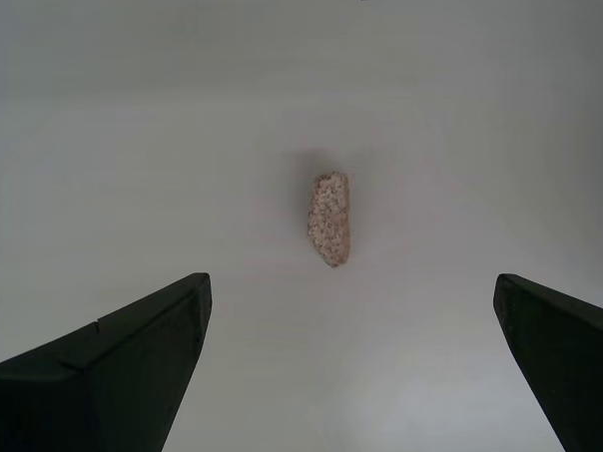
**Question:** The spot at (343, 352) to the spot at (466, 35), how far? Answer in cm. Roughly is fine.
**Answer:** About 25 centimeters.

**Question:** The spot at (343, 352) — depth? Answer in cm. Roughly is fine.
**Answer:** About 30 centimeters.

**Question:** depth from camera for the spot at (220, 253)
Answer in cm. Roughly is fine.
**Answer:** About 30 centimeters.

